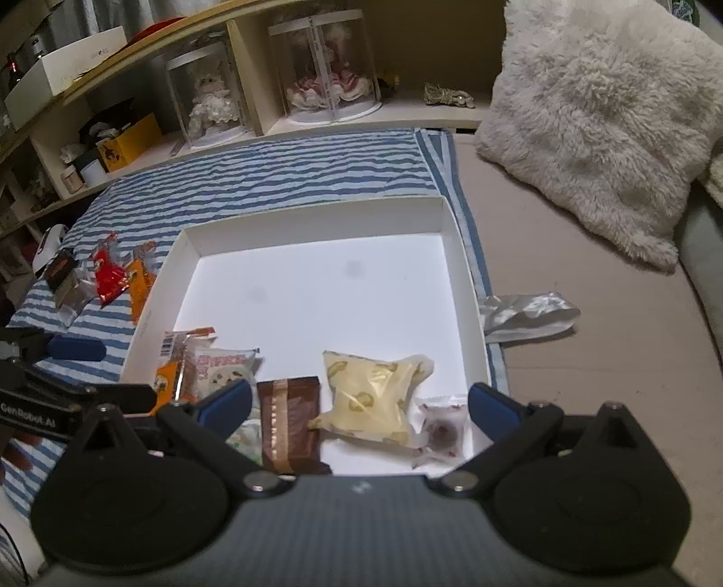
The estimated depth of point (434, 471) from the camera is 0.226 meters.
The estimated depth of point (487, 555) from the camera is 0.037 meters.
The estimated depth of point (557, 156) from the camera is 0.346 meters.
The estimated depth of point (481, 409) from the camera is 0.115 meters.
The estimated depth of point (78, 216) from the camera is 0.732 meters.
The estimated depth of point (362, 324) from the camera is 0.313 meters.
